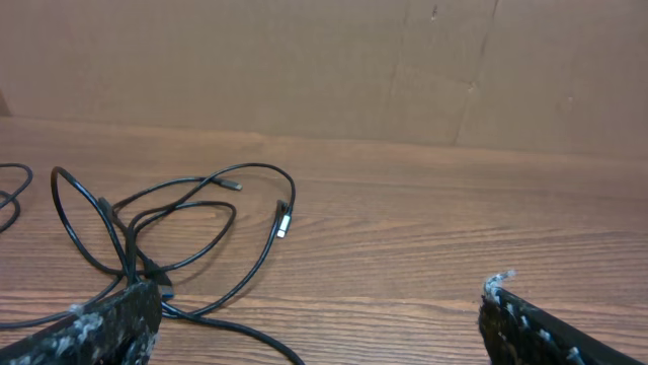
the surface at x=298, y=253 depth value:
0.346m
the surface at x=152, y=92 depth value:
0.569m
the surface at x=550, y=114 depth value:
0.623m
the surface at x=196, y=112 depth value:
0.588m
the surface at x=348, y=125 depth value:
0.614m
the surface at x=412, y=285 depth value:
0.322m
